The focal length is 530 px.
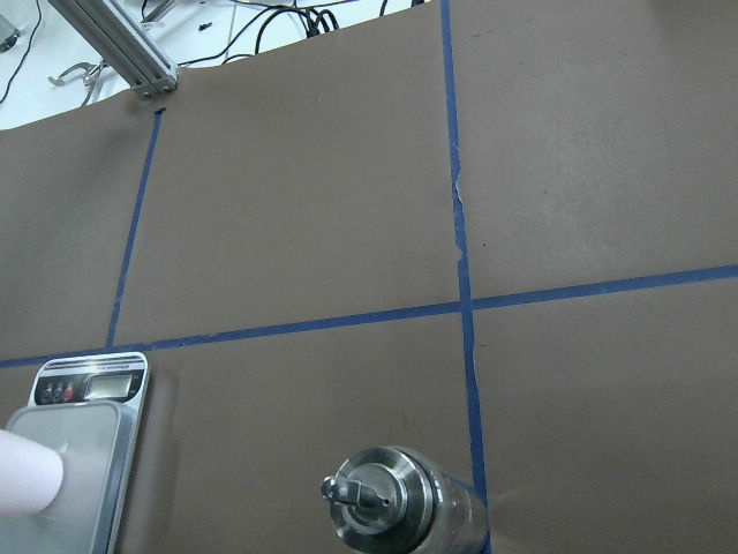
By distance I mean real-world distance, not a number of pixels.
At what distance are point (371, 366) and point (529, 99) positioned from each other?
31.2 cm

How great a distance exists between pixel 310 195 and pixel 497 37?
0.27 meters

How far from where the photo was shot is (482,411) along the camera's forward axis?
0.43m

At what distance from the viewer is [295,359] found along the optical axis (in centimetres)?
50.1

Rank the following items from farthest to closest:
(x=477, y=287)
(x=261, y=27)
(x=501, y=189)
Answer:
(x=261, y=27) → (x=501, y=189) → (x=477, y=287)

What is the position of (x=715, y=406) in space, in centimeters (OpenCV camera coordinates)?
(24.4, 9.3, 37.6)

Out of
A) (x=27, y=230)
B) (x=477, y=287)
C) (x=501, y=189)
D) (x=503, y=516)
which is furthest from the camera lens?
(x=27, y=230)

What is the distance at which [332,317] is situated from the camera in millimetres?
507

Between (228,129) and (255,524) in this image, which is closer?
(255,524)

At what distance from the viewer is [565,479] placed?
1.269ft

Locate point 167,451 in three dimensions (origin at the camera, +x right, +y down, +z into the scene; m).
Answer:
(-0.191, 0.166, 0.503)

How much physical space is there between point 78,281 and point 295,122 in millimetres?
323

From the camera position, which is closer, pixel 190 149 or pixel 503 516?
pixel 503 516

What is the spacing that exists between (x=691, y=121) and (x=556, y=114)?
11.7 cm

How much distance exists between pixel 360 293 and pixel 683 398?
0.28 meters

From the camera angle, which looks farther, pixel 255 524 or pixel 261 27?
pixel 261 27

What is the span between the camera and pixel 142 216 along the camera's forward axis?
0.66 m

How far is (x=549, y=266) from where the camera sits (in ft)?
1.51

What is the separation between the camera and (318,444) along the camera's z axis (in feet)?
1.50

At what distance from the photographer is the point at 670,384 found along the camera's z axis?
0.39 metres

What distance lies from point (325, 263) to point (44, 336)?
35.6 centimetres

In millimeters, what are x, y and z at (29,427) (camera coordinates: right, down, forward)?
(-337, 151, 525)

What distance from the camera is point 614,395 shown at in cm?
40.1
